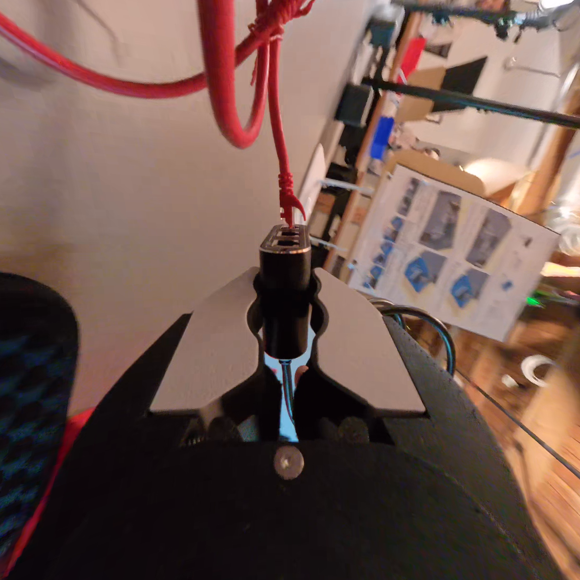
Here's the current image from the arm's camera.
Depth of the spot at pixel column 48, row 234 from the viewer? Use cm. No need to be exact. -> Approx. 13 cm
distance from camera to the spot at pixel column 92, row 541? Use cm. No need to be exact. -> Approx. 4 cm
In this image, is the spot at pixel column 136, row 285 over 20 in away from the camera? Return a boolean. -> False
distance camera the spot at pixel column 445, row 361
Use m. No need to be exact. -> Approx. 4.14 m
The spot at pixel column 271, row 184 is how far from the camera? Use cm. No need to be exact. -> Approx. 38 cm
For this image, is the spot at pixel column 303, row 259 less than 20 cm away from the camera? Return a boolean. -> True
